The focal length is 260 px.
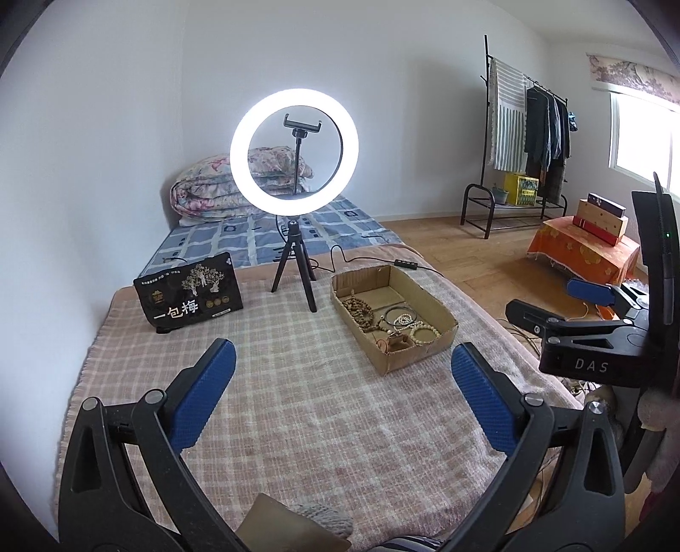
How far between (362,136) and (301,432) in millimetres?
1874

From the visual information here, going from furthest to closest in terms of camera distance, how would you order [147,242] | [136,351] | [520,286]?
[520,286]
[147,242]
[136,351]

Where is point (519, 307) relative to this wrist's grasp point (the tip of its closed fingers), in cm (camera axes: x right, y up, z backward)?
(12.8, 0.6, -2.3)

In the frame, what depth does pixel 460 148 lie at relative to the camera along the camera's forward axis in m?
1.985

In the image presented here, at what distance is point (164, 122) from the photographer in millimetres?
1015

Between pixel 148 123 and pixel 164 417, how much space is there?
1.327 meters

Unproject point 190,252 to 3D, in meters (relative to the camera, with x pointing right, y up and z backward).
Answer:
(-0.596, 0.062, -0.919)

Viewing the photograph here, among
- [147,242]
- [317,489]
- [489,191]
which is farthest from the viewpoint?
[489,191]

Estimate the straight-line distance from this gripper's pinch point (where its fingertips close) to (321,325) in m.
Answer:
0.426

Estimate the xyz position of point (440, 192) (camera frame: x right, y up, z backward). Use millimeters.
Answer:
(891, 669, -2148)

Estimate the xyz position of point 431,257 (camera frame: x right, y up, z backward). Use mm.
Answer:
(566, 60, -1559)

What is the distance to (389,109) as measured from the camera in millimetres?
1684

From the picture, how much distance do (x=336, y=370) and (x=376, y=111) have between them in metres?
1.830

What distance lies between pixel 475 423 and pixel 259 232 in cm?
101.9

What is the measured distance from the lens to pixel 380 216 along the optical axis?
6.911 feet

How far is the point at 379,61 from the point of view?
4.822 feet

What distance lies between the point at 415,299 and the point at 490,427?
1.682 feet

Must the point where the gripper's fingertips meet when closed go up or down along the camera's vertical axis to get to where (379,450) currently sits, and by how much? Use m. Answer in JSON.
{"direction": "down", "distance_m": 0.223}

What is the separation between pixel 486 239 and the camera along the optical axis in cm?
181.5

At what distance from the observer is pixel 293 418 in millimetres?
351

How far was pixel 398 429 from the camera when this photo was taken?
0.332 m

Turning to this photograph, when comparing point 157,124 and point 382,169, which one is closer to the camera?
point 157,124

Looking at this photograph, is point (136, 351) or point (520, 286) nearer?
point (136, 351)

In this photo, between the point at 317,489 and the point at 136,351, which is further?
the point at 136,351

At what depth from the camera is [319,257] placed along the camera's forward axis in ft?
2.704

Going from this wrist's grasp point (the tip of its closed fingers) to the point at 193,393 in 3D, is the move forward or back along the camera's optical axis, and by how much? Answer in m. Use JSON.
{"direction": "back", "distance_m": 0.054}

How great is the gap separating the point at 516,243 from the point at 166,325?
2224mm
